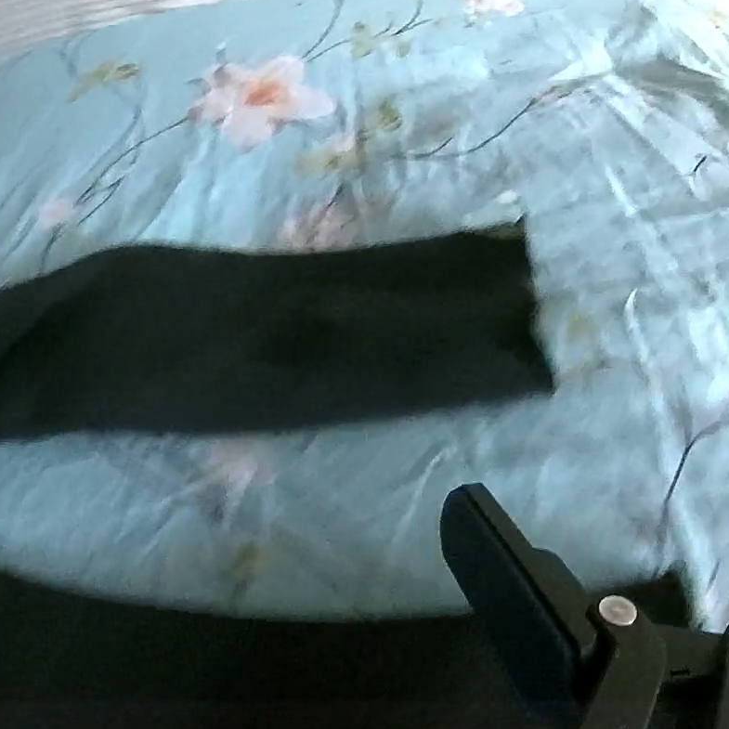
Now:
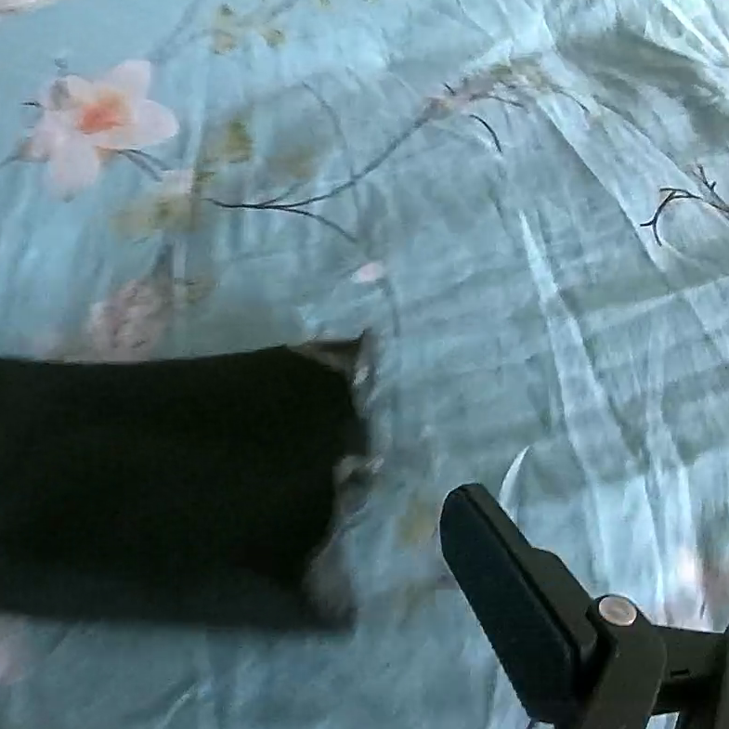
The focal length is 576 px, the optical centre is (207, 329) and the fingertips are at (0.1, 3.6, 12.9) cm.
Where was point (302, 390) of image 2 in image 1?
[487, 254]
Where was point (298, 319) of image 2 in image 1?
[463, 223]
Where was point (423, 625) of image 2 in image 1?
[599, 388]
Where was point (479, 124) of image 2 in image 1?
[568, 112]
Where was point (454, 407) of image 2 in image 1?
[584, 269]
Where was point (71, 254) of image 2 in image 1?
[257, 188]
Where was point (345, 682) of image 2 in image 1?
[556, 429]
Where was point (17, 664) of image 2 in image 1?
[265, 470]
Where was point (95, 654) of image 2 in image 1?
[348, 443]
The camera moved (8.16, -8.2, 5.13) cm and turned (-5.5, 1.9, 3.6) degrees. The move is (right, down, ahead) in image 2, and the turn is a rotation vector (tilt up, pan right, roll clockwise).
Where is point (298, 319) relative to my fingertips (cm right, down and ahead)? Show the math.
Match in image 1: (463, 223)
Lens distortion: too large to triangulate
Depth ≈ 20.9 cm
Right of the camera = (x − centre x) × depth / focal length = (298 − 207) × 20.9 / 576 = 3.3 cm
Down from the camera = (y − centre y) × depth / focal length = (319 − 329) × 20.9 / 576 = -0.4 cm
Offset = (right, down, depth) − fingertips = (3.3, -0.4, 20.9) − (0.1, 3.6, 12.9) = (3.2, -4.0, 8.0) cm
Between the fingers? no
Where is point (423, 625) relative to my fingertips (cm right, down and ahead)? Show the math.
Match in image 1: (599, 388)
Lens distortion: too large to triangulate
Depth ≈ 12.9 cm
Right of the camera ≈ 5.7 cm
Down from the camera ≈ 7.8 cm
Offset = (right, down, depth) − fingertips = (5.7, 7.8, 12.9) − (0.1, 3.6, 12.9) = (5.6, 4.2, 0.0) cm
Between the fingers? no
